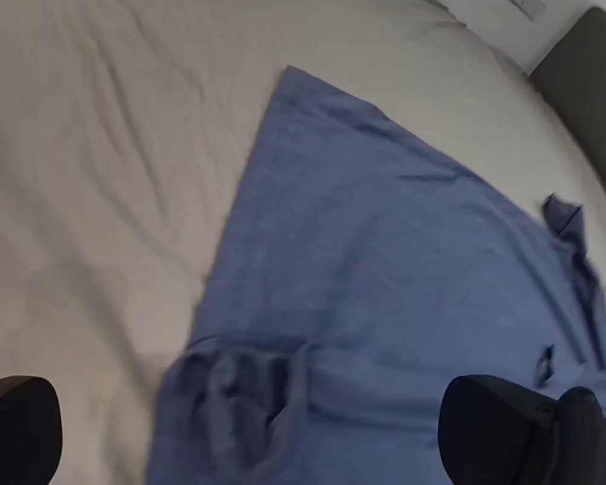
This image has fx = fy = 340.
> Estimate depth: pixel x=297, y=199.
Around 260mm.
> Report the depth value at pixel x=448, y=126.
468mm.
> How far does pixel x=352, y=82 lie from the point of view of this shot?
Roughly 390mm.
> Tell me if pixel x=132, y=403 is farther away than pixel x=495, y=255. True or false?
False.
> dist pixel x=352, y=82 to pixel x=495, y=255?
Looks like 265mm.
